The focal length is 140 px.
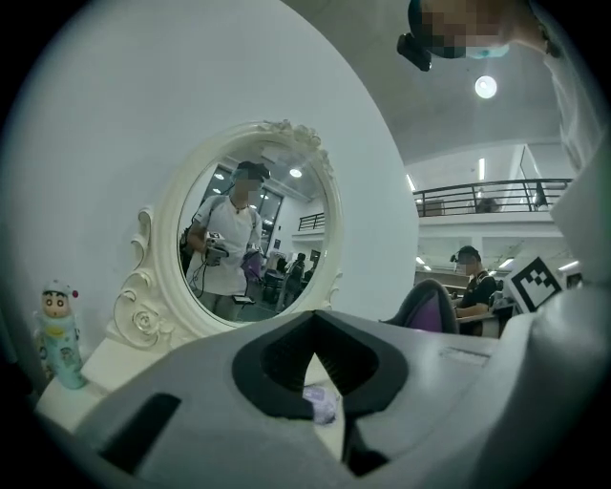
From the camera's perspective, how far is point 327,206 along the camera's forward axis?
53.6 cm

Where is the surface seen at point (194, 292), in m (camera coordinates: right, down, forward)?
(-0.274, 0.120, 0.281)

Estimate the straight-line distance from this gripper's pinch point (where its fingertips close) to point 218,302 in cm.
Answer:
33.4

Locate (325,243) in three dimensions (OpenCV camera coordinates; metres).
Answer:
(0.061, 0.001, 0.542)

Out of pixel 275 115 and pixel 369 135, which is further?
pixel 369 135

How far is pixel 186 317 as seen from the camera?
9.46 inches

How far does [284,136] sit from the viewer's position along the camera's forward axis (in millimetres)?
383

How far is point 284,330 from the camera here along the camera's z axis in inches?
3.05

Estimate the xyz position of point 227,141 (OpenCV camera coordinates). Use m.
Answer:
(-0.204, -0.254, 0.289)

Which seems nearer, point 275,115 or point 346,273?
point 275,115

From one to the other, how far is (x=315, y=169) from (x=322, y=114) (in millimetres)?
273

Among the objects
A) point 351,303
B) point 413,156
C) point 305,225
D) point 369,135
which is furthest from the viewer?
point 413,156

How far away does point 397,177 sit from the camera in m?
1.05

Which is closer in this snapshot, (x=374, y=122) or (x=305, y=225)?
(x=305, y=225)

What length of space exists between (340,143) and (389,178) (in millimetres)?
558

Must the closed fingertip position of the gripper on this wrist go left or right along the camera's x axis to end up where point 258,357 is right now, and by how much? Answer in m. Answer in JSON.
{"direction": "left", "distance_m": 0.031}

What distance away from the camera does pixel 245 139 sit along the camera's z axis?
324 millimetres

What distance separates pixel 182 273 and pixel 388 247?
98.6 centimetres

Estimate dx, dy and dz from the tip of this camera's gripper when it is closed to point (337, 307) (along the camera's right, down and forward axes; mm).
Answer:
(104, 201, 425)

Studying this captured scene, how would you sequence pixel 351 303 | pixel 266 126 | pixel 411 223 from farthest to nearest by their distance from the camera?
pixel 411 223, pixel 351 303, pixel 266 126

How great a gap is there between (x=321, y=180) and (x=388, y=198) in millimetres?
596

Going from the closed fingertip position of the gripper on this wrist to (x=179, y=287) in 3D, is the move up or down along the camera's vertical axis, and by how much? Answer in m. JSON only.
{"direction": "down", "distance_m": 0.042}

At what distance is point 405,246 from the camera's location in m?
1.12

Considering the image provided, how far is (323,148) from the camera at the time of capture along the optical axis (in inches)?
17.99

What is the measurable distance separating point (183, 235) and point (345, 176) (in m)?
0.59

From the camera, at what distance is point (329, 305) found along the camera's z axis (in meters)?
0.50

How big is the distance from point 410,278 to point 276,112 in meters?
1.73
